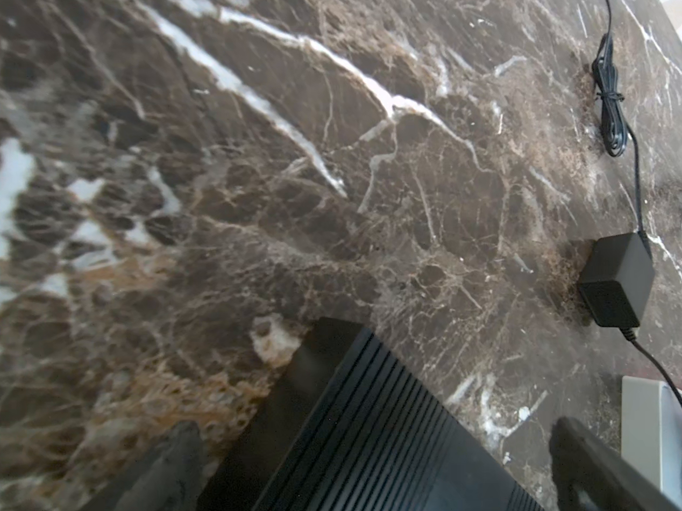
[INFO] the point at (149, 57) depth (from camera): 4.2in
[INFO] distance between the box near (367, 471) and the point at (501, 412): 4.0in
[INFO] depth reading for the point at (388, 318): 5.6in
[INFO] distance from camera to the point at (147, 334): 4.0in
[INFO] the point at (147, 334) to the point at (487, 400) straight line: 5.6in
[INFO] distance camera to the box near (367, 471): 4.0in
[INFO] sensor-to-black adapter near (615, 279) distance: 7.9in
